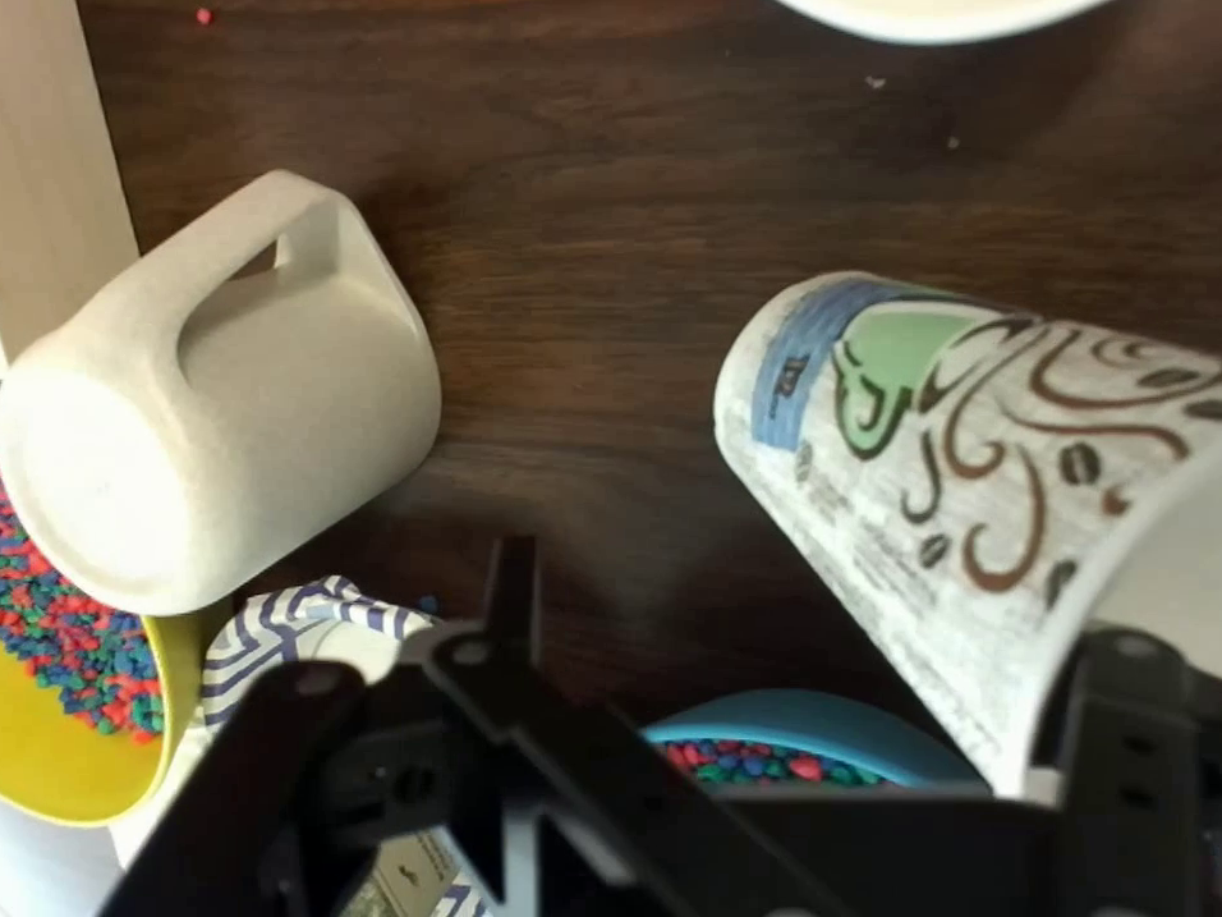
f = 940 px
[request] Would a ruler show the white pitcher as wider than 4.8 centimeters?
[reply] yes
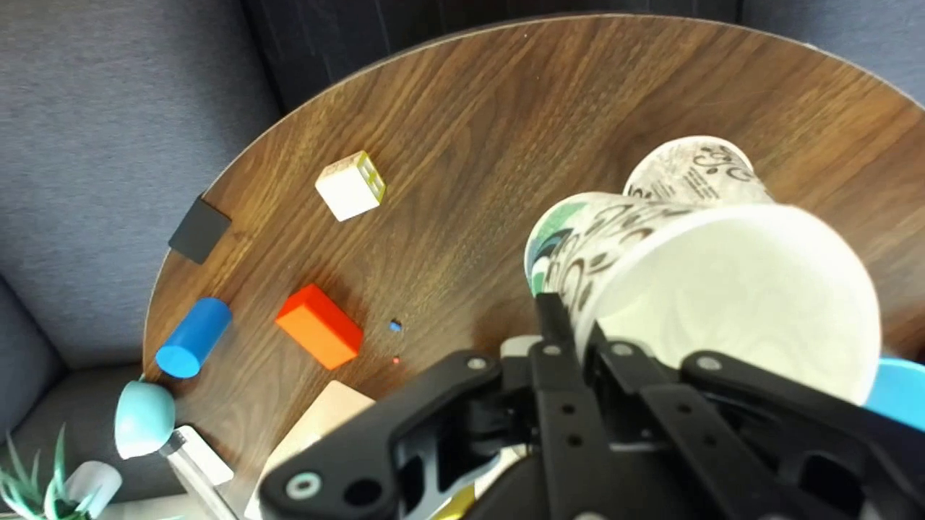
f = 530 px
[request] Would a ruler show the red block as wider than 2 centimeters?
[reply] yes
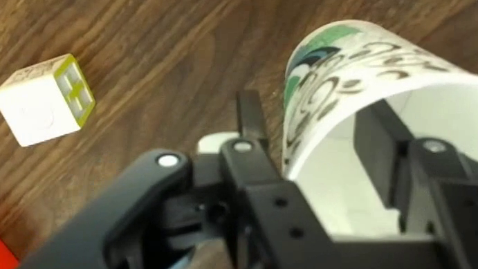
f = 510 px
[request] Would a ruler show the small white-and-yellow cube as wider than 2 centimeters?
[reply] yes
